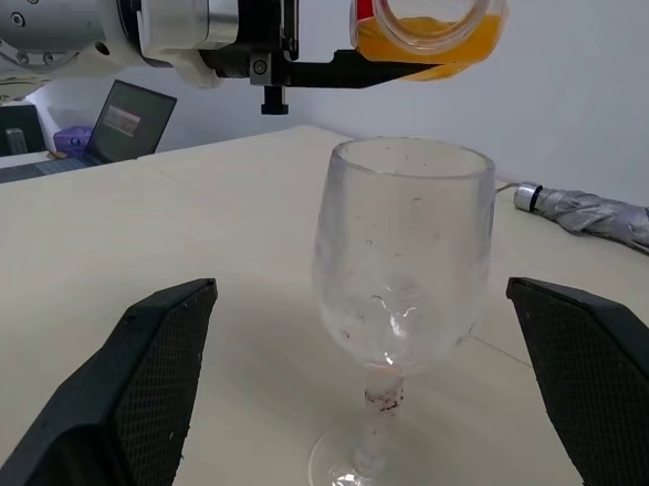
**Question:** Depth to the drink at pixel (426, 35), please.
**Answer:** 0.160 m

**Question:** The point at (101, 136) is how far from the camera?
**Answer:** 1.005 m

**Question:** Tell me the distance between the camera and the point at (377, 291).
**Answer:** 0.159 m

